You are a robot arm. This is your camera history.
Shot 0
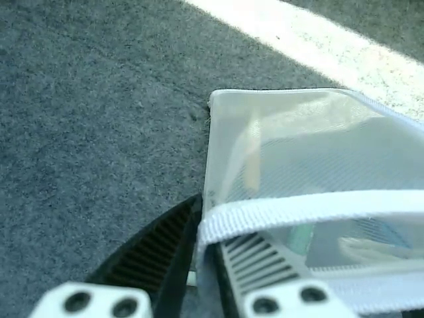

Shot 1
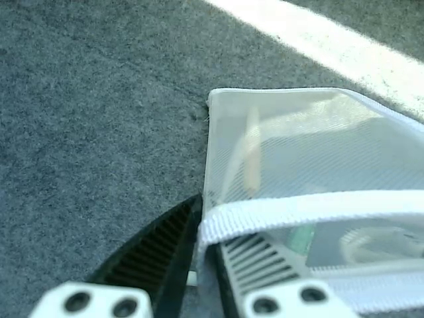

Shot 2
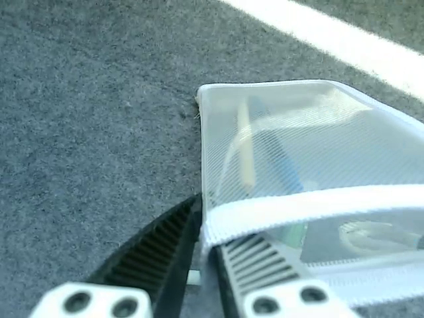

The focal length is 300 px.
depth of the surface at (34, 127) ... 288 mm
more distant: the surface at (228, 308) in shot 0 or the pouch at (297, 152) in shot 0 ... The pouch at (297, 152) in shot 0
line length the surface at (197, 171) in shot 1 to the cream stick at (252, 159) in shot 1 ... 52 mm
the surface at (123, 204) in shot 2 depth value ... 277 mm
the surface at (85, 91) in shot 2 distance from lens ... 291 mm
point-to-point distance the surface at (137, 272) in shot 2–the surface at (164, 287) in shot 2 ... 10 mm
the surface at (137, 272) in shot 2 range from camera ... 87 mm
